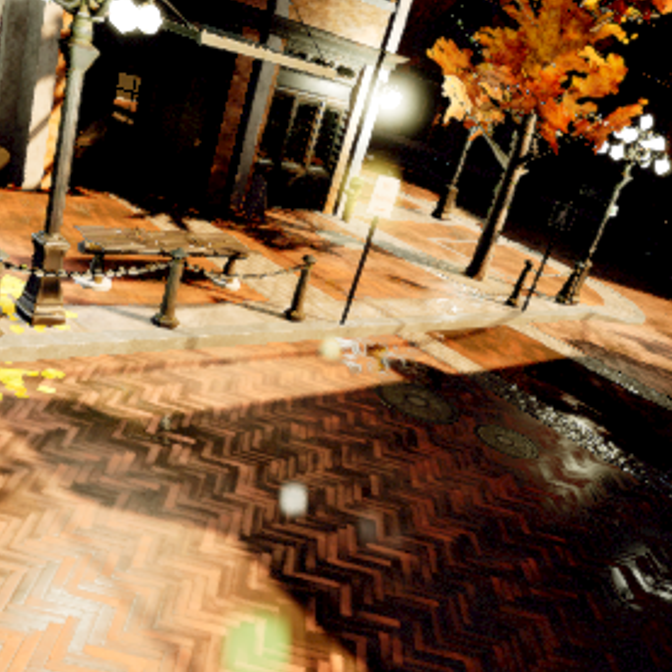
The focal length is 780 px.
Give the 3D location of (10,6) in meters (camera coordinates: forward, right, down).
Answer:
(11.40, -4.62, -4.61)

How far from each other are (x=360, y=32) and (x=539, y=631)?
12826 millimetres

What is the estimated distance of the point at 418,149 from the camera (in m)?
38.2

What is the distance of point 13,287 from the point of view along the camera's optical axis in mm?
8445

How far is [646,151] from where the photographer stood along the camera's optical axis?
1569 cm

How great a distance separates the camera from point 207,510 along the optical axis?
5.85 metres

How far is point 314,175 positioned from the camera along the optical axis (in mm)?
16600

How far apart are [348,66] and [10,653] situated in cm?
1401

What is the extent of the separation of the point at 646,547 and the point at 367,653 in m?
3.81

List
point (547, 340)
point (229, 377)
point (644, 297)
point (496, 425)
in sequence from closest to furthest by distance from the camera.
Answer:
point (229, 377)
point (496, 425)
point (547, 340)
point (644, 297)

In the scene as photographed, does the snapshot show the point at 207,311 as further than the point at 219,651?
Yes

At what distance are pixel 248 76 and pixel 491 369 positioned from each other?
7147mm

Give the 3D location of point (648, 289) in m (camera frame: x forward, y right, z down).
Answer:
(21.50, 8.44, -1.14)

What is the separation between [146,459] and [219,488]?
65 centimetres

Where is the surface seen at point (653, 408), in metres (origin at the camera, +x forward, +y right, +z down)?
(11.64, 4.72, 1.14)

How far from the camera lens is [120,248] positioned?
8.85 meters

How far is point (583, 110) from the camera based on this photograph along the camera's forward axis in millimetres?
13830

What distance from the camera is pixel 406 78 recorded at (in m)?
41.7

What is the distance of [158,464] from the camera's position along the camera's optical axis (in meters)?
6.25

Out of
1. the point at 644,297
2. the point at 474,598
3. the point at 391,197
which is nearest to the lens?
the point at 474,598

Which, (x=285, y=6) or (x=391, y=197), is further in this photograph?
(x=285, y=6)

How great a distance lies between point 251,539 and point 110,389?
2.36 m

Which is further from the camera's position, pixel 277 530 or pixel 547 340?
pixel 547 340
